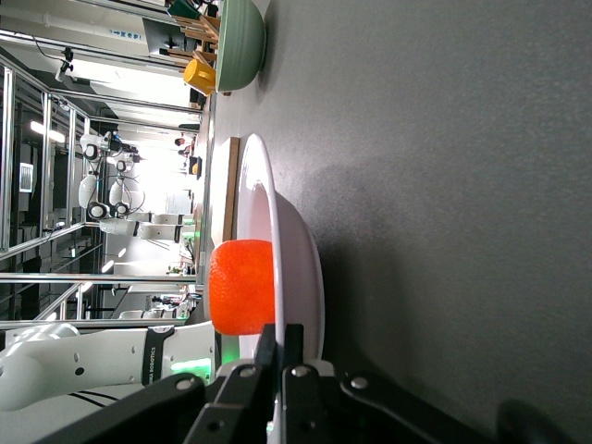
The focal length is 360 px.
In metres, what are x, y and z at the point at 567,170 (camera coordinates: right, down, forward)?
(0.065, -0.013, 0.086)

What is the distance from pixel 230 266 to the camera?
21.3 centimetres

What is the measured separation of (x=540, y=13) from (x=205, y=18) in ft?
3.812

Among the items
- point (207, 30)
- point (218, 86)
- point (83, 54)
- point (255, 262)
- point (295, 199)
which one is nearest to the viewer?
point (255, 262)

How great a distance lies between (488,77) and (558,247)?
0.057m

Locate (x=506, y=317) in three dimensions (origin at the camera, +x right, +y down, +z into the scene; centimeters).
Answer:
(5.8, 2.7, 10.0)

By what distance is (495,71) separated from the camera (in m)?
0.109

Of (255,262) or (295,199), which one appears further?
(295,199)

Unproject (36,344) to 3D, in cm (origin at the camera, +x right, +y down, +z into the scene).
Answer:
(-47.8, 22.2, 64.6)

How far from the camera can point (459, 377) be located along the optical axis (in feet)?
0.374

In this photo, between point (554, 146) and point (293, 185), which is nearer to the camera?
point (554, 146)

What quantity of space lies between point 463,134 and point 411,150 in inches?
1.16

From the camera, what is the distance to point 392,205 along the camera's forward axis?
0.518 feet

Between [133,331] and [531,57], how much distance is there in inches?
31.98

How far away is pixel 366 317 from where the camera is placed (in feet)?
0.562

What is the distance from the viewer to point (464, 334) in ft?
0.372

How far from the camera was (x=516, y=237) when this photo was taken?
9.8 cm

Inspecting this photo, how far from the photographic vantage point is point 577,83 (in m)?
0.086

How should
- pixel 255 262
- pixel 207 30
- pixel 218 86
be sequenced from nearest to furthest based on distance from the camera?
1. pixel 255 262
2. pixel 218 86
3. pixel 207 30

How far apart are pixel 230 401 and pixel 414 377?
71 mm

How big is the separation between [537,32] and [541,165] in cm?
3.7

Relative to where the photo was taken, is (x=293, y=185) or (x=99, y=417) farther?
(x=293, y=185)

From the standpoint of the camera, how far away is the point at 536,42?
0.096m
